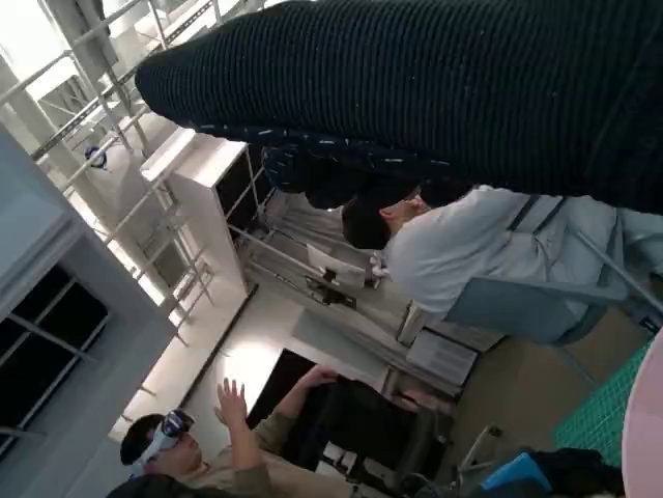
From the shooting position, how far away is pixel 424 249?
1152mm

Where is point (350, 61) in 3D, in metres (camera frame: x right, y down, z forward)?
(0.003, -0.031, 0.070)

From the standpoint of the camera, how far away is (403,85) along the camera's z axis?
6.8 centimetres

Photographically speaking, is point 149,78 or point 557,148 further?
point 149,78

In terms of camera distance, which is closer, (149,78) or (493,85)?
(493,85)

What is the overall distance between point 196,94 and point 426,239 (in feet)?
3.588

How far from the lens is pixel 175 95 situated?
3.40 inches

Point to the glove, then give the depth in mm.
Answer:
(466, 93), 64 mm

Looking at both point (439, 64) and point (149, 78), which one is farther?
point (149, 78)

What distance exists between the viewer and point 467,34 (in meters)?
0.063

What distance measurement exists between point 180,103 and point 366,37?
0.136ft

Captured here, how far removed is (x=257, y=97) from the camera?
7.8 cm

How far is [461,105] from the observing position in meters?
0.065

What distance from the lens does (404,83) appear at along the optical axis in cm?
6.7

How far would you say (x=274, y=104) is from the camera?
7.7cm

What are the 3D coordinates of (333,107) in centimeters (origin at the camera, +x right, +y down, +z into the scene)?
(0.0, -2.5, 7.3)

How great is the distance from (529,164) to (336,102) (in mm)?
33
